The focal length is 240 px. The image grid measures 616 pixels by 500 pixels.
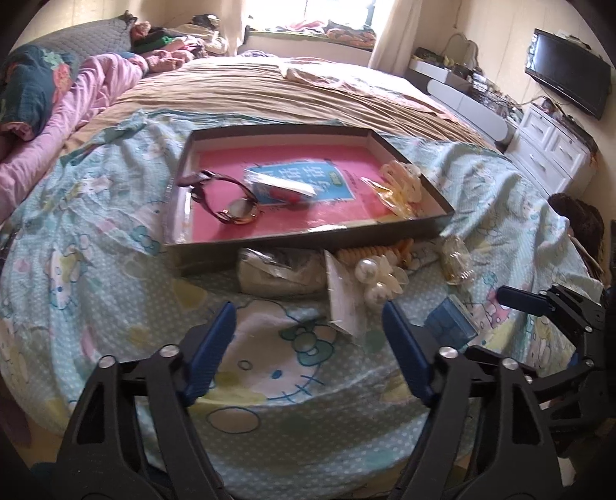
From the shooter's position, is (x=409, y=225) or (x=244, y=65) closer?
(x=409, y=225)

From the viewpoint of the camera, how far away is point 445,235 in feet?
0.89

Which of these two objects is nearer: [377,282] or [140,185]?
[377,282]

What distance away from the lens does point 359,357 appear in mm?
159

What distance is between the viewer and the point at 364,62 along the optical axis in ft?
6.95

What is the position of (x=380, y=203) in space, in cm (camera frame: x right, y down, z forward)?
(9.2, -5.3, 28.7)

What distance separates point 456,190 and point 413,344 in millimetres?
363

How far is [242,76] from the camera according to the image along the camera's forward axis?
2.459 ft

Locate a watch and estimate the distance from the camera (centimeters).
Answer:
(235, 210), 23.0 centimeters

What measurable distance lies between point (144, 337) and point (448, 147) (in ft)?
2.02

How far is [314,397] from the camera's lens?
0.13 meters

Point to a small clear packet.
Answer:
(281, 187)

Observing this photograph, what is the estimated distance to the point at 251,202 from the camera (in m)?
0.24

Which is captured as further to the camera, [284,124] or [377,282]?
[284,124]

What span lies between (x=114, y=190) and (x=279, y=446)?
1.201ft

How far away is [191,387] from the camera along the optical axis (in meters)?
0.06

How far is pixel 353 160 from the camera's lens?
35.4 centimetres

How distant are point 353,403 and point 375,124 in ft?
1.87

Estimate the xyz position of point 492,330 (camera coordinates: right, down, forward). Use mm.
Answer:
(194, 88, 180)
